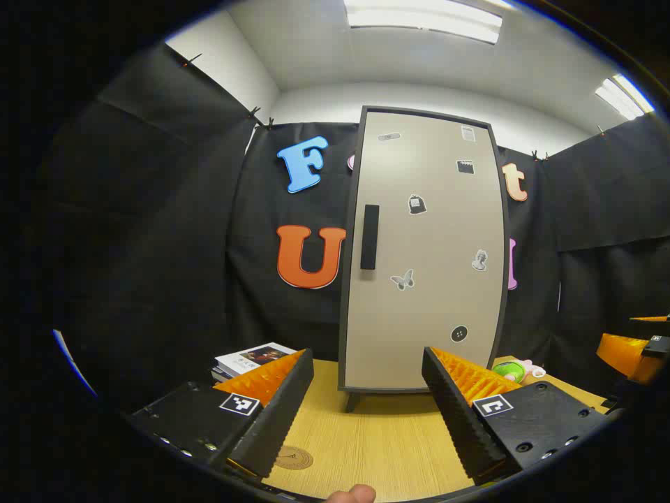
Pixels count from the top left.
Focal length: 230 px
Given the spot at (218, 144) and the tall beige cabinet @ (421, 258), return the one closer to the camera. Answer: the tall beige cabinet @ (421, 258)
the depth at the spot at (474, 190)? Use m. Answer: 0.425 m
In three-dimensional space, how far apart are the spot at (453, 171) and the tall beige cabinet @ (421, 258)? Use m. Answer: 0.252 m
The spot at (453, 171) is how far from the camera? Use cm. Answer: 43.8 cm
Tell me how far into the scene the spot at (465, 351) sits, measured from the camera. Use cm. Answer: 38.8 cm
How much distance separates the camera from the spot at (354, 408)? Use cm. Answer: 45.1 cm
